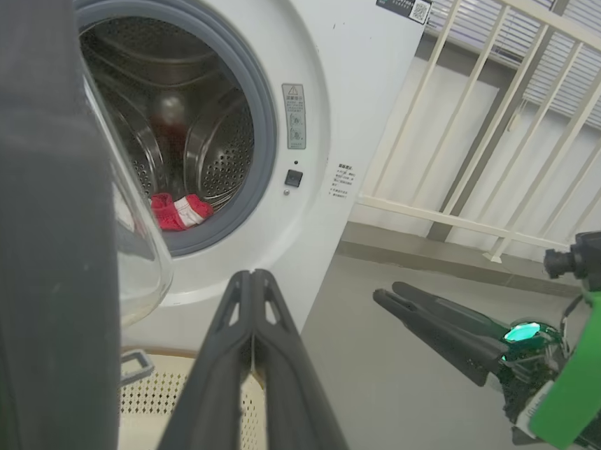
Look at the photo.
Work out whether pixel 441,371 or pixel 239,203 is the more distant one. Pixel 441,371
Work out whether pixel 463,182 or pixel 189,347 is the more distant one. Pixel 463,182
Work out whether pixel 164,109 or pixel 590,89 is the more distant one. Pixel 590,89
